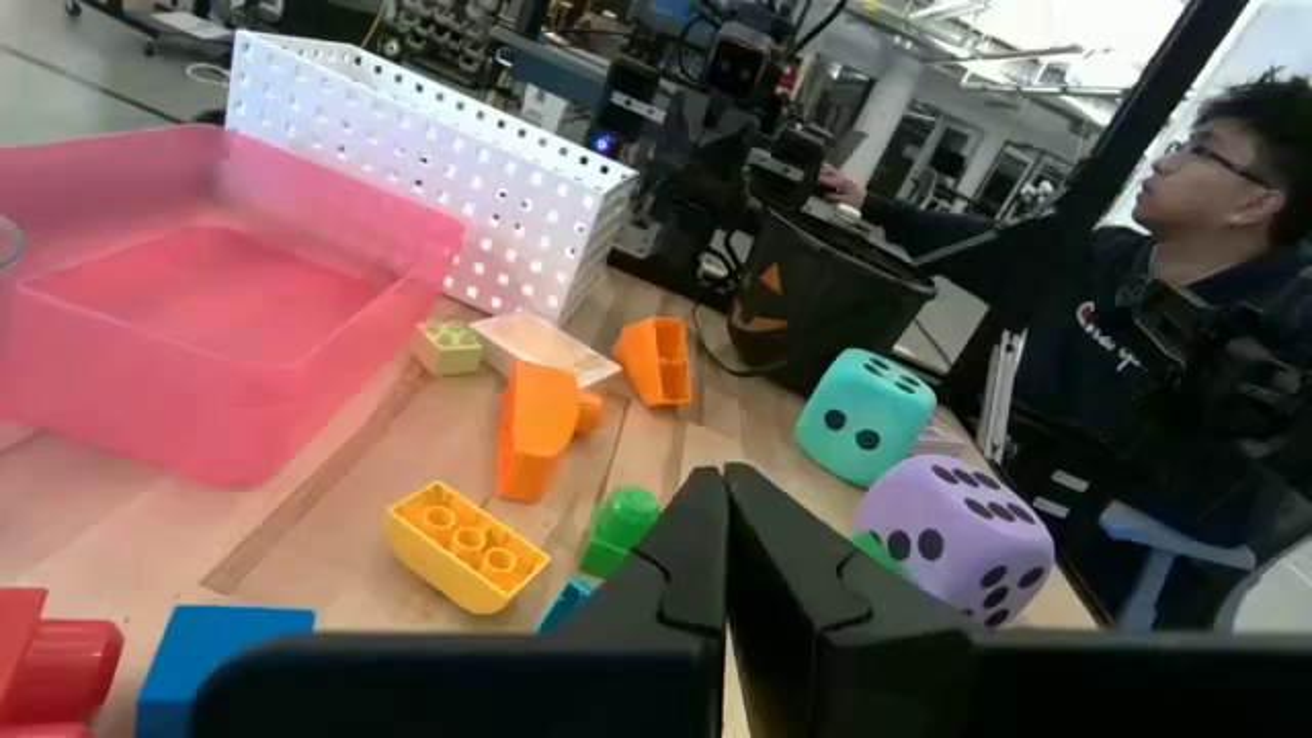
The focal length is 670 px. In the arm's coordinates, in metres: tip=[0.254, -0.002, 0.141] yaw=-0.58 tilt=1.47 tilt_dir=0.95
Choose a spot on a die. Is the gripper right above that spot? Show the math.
Die: pixel (964, 534)
Where the gripper would land: below the image
Error right in the image ≈ 0.195 m
Error up in the image ≈ 0.183 m
Image right, in the arm's axes = (cos(yaw), sin(yaw)) = (cos(-0.58), sin(-0.58)) = (0.836, -0.548)
Image up, in the arm's axes = (-sin(yaw), cos(yaw)) = (0.548, 0.836)
Move = error right × image right + error up × image up = 0.195 × (0.836, -0.548) + 0.183 × (0.548, 0.836) = (0.263, 0.046) m
Goal = tip + move = (0.254, -0.002) + (0.263, 0.046) = (0.517, 0.044) m
Distance to move = √(0.263² + 0.046²) = 0.267 m
Lined up (within 0.02 m)? 0.267 ≥ 0.02, so no
